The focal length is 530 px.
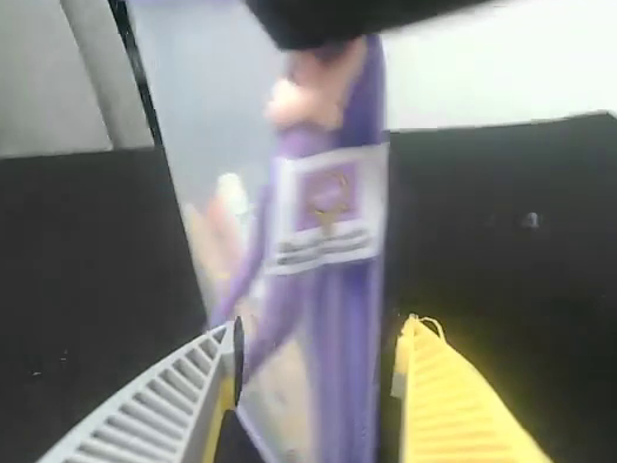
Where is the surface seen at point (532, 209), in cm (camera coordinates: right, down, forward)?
(20.7, -2.0, 50.1)

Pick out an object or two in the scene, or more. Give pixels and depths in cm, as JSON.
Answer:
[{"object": "black tabletop", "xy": [37, 264], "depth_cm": 36.5}]

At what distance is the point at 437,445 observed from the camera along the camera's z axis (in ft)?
0.330

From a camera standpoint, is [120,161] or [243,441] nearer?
[243,441]

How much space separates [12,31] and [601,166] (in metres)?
0.629

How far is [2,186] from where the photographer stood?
430 millimetres

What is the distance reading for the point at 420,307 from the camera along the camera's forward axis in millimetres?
378

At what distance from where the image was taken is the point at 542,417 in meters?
0.320

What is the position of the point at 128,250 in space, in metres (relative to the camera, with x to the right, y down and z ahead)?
(-0.132, 0.014, 0.389)

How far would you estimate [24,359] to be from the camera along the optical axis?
0.304 metres

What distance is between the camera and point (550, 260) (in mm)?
442

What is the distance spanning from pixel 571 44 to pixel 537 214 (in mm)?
372

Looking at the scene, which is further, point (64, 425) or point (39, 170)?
point (39, 170)

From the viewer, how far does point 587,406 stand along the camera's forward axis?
331 mm

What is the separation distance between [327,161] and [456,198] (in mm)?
388

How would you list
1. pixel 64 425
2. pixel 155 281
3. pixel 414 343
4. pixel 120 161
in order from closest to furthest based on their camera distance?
1. pixel 414 343
2. pixel 64 425
3. pixel 155 281
4. pixel 120 161

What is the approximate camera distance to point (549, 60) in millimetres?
769
